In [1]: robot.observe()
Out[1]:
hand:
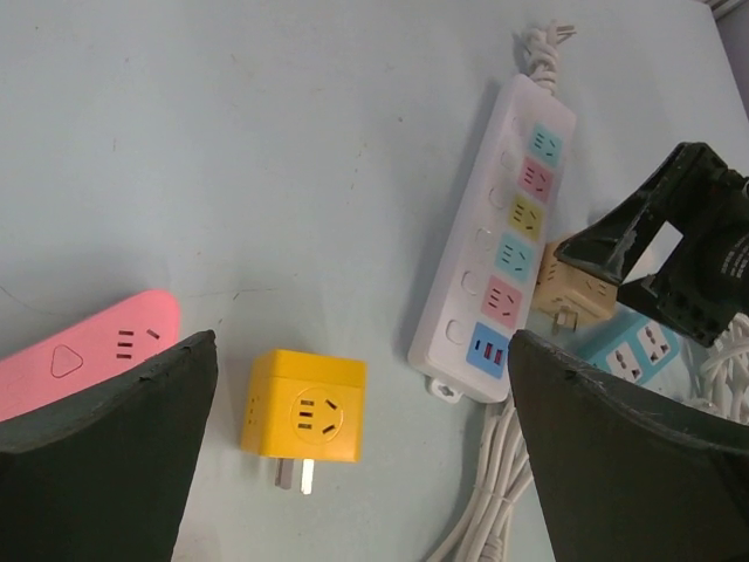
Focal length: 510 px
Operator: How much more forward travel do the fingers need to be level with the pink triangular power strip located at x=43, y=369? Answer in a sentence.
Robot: The forward distance from the fingertips along the gripper's axis to the pink triangular power strip located at x=43, y=369 is 4.6 centimetres.
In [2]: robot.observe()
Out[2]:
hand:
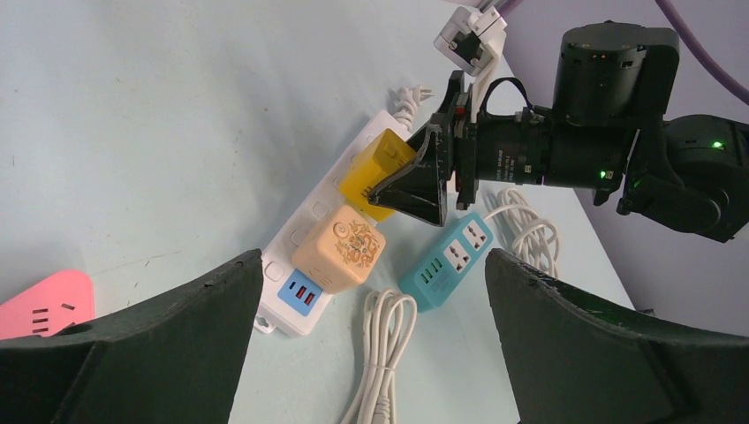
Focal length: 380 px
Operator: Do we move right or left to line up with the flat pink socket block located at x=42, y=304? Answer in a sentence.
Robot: The flat pink socket block located at x=42, y=304 is positioned to the gripper's left.
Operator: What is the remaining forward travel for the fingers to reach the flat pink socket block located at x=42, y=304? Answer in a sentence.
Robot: The along-axis distance from the fingertips to the flat pink socket block located at x=42, y=304 works out to 3.4 centimetres.
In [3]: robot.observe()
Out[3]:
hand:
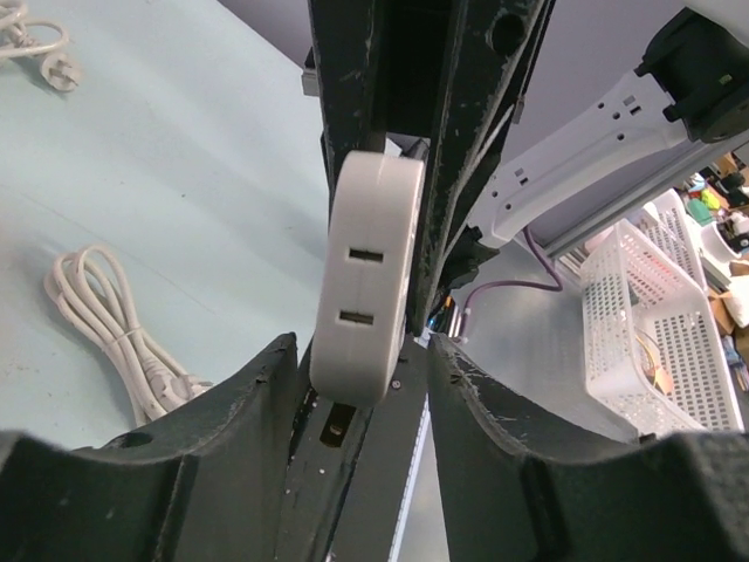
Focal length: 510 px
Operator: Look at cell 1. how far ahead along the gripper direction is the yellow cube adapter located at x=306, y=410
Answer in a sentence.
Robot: The along-axis distance from the fingertips to the yellow cube adapter located at x=306, y=410 works out to 4.5 centimetres.
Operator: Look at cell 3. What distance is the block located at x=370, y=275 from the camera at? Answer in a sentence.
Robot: The distance between the lens and the block located at x=370, y=275 is 10.2 centimetres.
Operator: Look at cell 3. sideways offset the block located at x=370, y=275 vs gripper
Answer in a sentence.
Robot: The left/right gap between the gripper fingers and the block located at x=370, y=275 measures 0.2 centimetres to the right.
